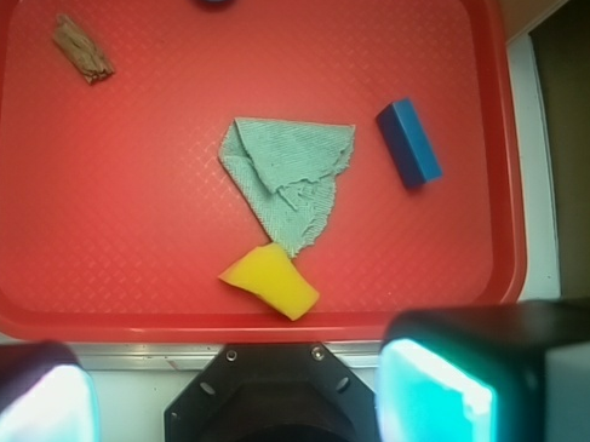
**Question:** Find the tray and give the pixel. Format: JSON
**Answer:** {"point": [113, 200]}

**Question:** the depth at the wood chip? [centimetres] Format: JSON
**Answer:** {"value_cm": 27.5}

